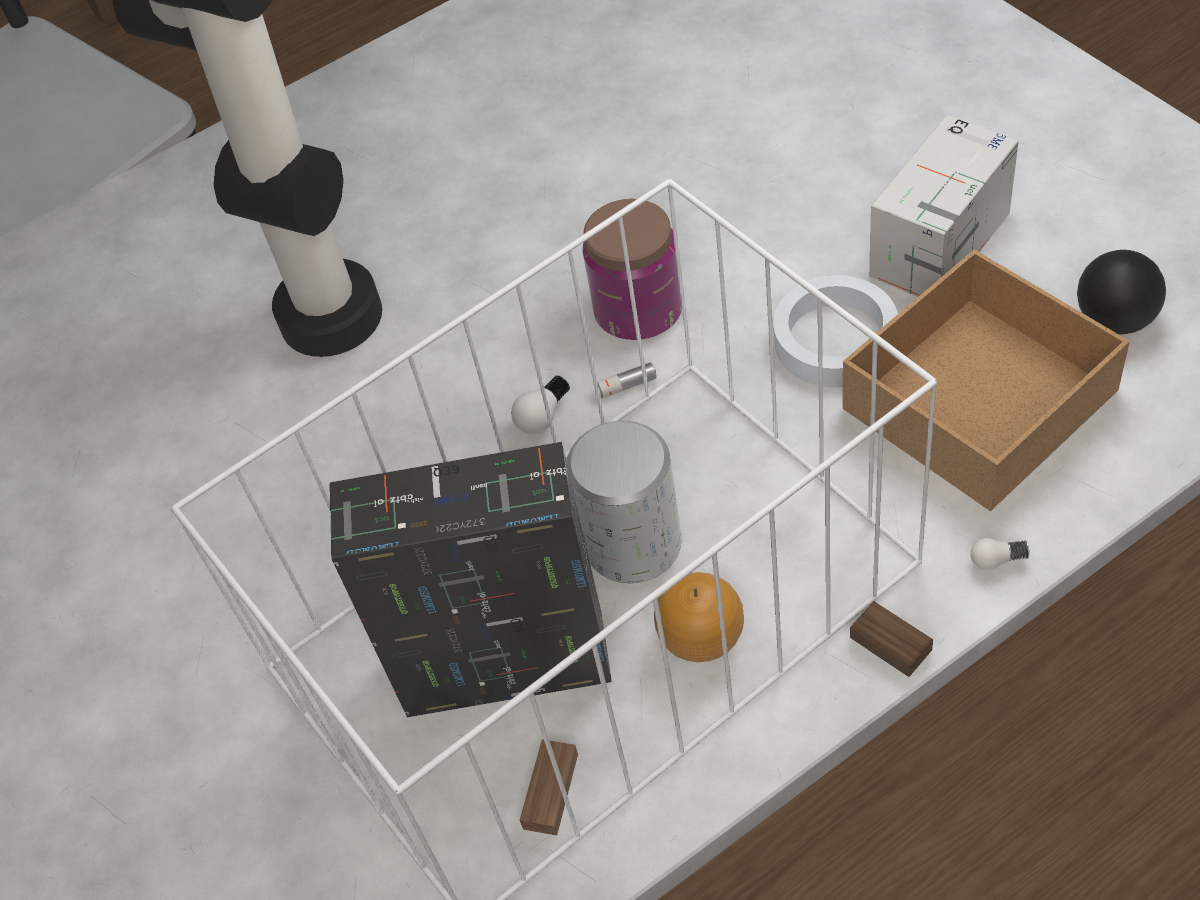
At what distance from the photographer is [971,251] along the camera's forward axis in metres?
1.287

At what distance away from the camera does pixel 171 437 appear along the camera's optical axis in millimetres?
1293

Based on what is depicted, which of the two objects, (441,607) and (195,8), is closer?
(441,607)

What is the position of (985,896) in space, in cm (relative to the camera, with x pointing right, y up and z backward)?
(45.3, -52.4, -181.2)

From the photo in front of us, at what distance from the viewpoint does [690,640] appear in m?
1.065

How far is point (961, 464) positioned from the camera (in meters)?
1.141

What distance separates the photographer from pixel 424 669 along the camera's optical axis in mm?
1056

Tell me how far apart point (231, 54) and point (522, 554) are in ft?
1.410

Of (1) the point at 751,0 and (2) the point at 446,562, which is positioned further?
(1) the point at 751,0

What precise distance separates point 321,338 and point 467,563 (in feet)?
1.339

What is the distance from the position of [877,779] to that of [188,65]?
75.31 inches

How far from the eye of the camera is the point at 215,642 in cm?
116.5

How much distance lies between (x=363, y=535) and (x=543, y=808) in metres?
0.234

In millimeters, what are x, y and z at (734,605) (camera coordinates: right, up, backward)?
(94, -108, -1074)

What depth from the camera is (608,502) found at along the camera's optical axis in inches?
41.99

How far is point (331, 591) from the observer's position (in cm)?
118.0

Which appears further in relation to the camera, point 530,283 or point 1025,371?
point 530,283
